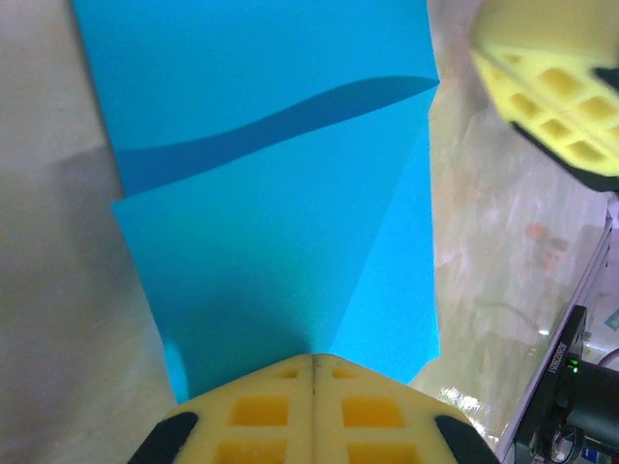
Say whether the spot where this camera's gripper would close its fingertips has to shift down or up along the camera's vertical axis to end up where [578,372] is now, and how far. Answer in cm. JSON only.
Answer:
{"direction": "down", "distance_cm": 9.5}

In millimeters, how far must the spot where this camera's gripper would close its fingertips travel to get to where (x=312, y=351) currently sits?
2

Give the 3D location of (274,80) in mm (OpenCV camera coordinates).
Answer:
(-7, -31, 78)

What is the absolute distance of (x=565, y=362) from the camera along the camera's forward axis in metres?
0.346

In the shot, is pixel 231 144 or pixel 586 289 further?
pixel 586 289

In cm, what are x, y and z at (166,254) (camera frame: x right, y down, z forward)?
(-2.5, 0.4, 6.6)

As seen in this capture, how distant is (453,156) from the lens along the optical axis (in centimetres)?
14.3

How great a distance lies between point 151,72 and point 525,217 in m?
0.225

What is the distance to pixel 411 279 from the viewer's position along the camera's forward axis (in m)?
0.129

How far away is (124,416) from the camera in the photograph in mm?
65

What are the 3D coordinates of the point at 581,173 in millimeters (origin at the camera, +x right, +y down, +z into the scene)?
(92, -20, 127)

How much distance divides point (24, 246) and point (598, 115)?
0.427 feet

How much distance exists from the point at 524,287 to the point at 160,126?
9.88 inches

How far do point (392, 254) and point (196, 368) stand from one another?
0.223 feet

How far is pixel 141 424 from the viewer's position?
2.65 inches

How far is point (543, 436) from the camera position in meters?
0.309

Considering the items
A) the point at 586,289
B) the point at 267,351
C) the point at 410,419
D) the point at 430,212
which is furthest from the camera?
the point at 586,289

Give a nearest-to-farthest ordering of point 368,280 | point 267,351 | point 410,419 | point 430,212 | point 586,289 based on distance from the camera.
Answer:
point 410,419 < point 267,351 < point 368,280 < point 430,212 < point 586,289

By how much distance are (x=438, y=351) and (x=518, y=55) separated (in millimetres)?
111

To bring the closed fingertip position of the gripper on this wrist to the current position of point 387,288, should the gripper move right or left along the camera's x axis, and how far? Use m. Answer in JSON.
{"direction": "right", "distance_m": 0.023}

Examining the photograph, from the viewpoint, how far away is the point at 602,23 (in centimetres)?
8.8

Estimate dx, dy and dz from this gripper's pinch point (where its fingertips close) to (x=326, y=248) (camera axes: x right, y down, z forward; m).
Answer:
(0.003, -0.025, 0.001)

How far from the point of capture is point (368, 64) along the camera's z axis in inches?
3.90

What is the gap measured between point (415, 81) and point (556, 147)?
0.054m

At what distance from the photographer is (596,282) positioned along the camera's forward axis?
19.53 inches

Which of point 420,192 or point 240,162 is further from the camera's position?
point 420,192
